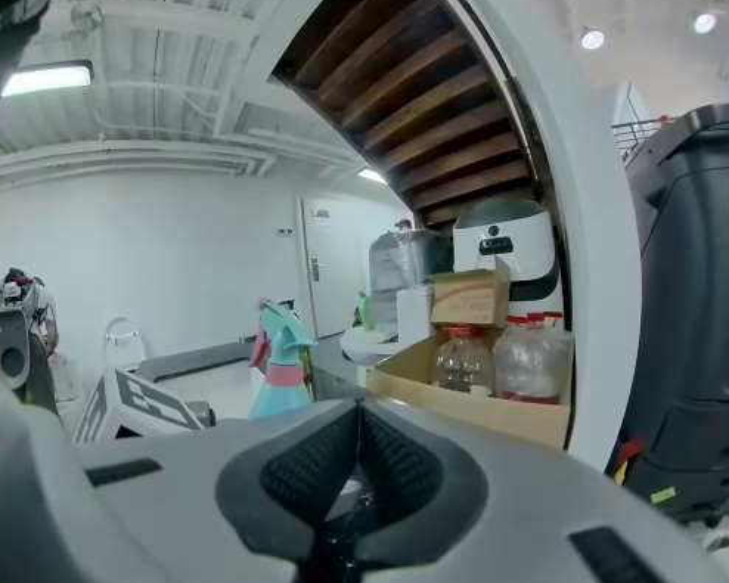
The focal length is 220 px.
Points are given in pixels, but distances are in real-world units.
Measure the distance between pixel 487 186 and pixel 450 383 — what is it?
5.753 feet

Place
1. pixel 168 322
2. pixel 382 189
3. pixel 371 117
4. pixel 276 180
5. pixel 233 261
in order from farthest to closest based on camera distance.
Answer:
pixel 382 189
pixel 276 180
pixel 233 261
pixel 168 322
pixel 371 117

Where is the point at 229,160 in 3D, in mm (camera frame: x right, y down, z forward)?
(-1440, -1401, 1967)

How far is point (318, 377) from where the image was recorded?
0.502m

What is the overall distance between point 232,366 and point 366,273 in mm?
2983

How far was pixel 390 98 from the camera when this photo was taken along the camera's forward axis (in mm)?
1347

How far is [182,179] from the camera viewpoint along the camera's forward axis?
1.905 meters

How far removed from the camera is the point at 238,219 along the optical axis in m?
2.338

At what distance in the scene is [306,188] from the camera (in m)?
2.914

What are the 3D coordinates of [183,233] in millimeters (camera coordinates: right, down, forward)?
(-1921, -613, 1956)

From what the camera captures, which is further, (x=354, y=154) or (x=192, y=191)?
(x=354, y=154)

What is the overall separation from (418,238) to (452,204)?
1018mm

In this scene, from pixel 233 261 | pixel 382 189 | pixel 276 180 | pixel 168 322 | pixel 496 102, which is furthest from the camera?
pixel 382 189

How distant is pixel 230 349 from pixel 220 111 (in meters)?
1.885

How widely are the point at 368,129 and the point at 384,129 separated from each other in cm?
20.0

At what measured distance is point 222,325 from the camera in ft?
7.247

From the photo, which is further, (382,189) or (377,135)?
(382,189)

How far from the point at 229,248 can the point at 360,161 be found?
6.586 feet

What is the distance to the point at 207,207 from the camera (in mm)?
2108

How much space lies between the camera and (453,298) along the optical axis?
0.944m

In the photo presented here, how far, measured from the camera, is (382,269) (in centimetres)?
163.0

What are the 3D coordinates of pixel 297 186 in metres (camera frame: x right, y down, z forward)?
(-0.920, -1.435, 2.824)

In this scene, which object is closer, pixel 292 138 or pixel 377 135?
pixel 377 135
